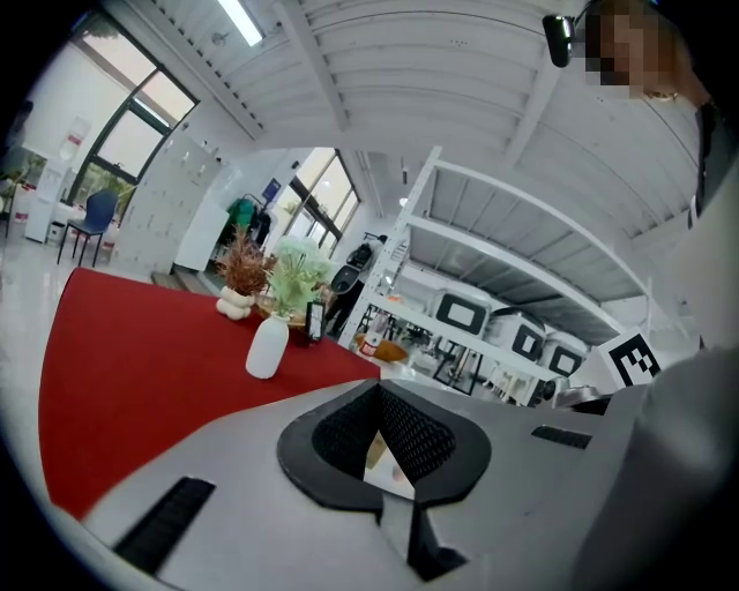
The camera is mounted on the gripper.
**Question:** From this vantage point, how far off is the point at column 295, row 173 in cm? No need to be exact. Tell me briefly.
**Answer:** The point at column 295, row 173 sits about 325 cm away.

**Question:** Give a pixel on a vase, and its distance along the optical axis in cm. (Use not visible if it's out of view.)
**Answer:** column 267, row 348, 28 cm

